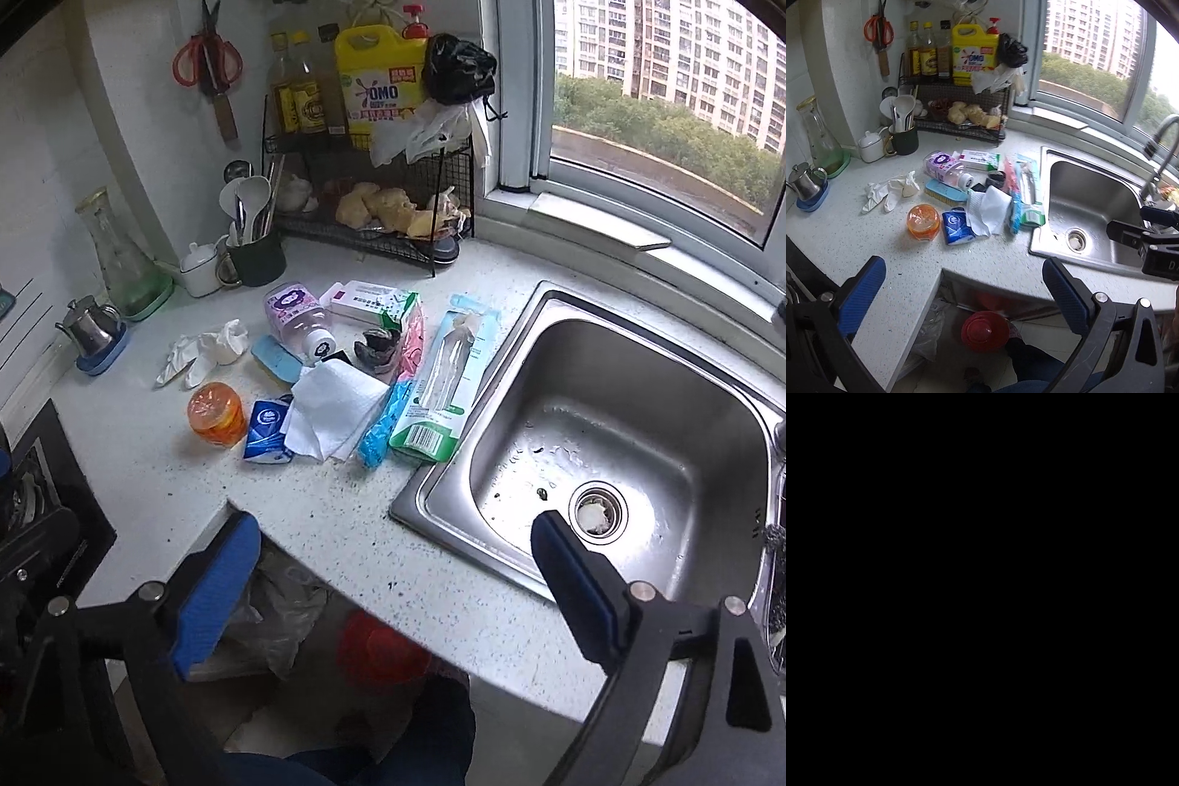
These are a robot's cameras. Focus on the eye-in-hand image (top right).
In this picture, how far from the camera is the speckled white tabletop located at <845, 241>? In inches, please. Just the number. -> 14.5
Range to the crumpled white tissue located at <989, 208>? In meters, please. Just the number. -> 0.375
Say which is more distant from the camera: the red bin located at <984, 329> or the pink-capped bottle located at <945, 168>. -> red bin
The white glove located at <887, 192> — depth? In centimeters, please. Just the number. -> 44.1
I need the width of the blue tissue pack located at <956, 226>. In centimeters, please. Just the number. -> 4.9
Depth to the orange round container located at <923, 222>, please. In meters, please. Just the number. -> 0.345
